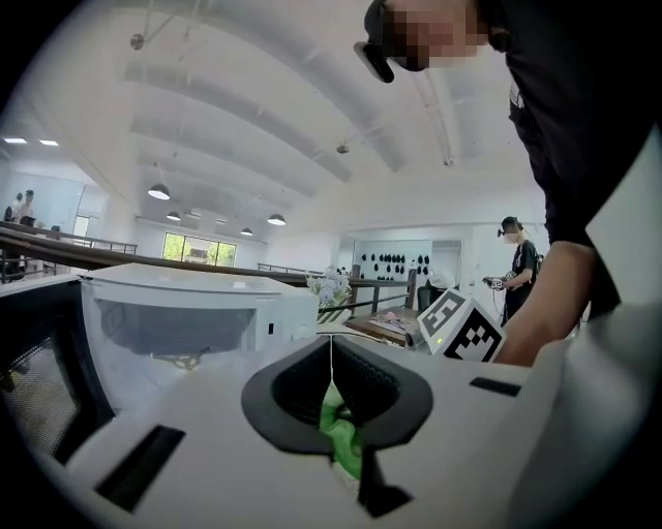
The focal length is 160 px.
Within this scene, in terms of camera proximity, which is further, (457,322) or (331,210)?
(331,210)

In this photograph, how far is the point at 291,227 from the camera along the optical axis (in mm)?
5245

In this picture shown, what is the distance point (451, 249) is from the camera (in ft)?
11.830

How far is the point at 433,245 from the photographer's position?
3.955 m

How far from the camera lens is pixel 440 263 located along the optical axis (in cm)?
379.0

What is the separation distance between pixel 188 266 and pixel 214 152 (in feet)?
13.001

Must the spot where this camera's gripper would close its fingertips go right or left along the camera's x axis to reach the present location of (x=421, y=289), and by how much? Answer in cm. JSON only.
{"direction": "right", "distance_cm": 108.1}

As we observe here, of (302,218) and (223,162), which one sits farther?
(302,218)

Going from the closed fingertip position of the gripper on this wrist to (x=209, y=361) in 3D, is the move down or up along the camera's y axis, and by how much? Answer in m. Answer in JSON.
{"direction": "down", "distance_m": 0.204}

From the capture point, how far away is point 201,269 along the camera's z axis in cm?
47.7

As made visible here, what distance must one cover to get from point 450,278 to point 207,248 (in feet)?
21.900

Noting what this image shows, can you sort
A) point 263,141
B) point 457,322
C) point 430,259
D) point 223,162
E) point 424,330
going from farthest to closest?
point 430,259, point 223,162, point 263,141, point 424,330, point 457,322

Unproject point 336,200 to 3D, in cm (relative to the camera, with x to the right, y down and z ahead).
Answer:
(18.5, -173.5, 420.1)

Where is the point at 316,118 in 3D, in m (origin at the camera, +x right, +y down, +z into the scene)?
(-0.245, -2.531, 2.152)

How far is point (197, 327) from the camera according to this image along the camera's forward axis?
13.41 inches

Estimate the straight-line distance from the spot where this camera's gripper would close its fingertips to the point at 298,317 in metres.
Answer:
0.210

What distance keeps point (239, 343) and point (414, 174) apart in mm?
3952

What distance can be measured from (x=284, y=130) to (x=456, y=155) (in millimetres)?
3264

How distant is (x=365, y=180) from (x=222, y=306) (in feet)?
13.912

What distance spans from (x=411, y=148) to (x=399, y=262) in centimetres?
319.4

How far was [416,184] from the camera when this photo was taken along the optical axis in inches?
114.08

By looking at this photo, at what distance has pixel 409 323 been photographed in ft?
3.289

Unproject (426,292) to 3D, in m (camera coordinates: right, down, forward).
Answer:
(1.130, 0.353, 1.649)

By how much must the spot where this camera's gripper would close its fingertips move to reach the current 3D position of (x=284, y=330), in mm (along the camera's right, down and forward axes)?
(-94, 76, 170)

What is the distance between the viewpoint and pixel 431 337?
0.128 metres

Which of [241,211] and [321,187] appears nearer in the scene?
[321,187]

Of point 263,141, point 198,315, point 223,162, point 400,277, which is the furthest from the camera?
point 400,277
